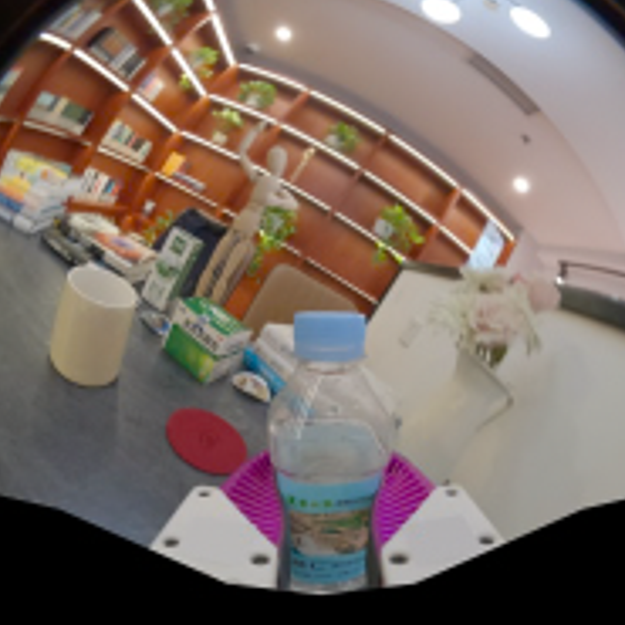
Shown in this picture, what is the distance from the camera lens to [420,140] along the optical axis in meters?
2.140

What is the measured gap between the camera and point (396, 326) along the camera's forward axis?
3.591 feet

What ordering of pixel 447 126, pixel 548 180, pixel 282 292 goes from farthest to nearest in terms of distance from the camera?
pixel 447 126 > pixel 548 180 > pixel 282 292

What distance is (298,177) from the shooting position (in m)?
2.342

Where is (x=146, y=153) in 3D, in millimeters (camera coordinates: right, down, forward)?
(-1488, -1436, 2033)

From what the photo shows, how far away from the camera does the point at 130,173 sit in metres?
2.064

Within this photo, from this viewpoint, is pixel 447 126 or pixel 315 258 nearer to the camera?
pixel 447 126

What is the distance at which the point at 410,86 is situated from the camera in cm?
159.2

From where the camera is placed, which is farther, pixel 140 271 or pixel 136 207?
pixel 136 207

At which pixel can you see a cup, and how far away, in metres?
(92, 326), 0.196 metres

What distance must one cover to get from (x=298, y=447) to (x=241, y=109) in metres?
2.833

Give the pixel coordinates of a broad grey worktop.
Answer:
(28, 356)

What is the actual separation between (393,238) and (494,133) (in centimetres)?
126.5

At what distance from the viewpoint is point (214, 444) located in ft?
0.855

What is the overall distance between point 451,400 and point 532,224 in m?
2.757

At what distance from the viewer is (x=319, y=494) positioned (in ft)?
0.301

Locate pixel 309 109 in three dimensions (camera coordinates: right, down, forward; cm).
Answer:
(-4.8, -184.5, 221.2)

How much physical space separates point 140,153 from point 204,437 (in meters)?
2.659

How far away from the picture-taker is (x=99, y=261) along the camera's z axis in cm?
39.2
